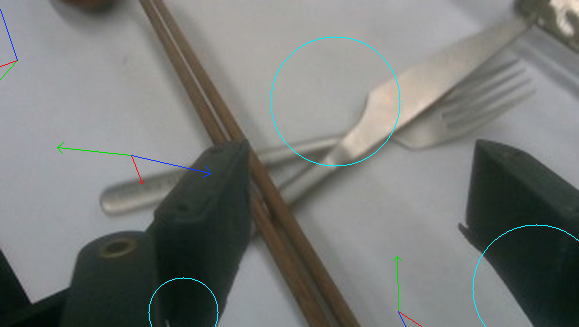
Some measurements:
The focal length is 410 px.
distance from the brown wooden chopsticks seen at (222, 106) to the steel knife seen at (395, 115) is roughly 8.1 cm
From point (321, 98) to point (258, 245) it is 7.5 cm.
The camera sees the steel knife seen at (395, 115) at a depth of 18.2 cm.
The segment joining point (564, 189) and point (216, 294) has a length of 6.6 cm.
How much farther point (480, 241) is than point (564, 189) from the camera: 2.1 cm.
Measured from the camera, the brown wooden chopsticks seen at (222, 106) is 19.7 cm away.
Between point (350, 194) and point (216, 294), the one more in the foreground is point (216, 294).
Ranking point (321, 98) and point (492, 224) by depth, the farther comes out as point (321, 98).
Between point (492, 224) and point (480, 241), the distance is 0.7 cm.
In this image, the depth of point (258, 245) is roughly 17.3 cm.
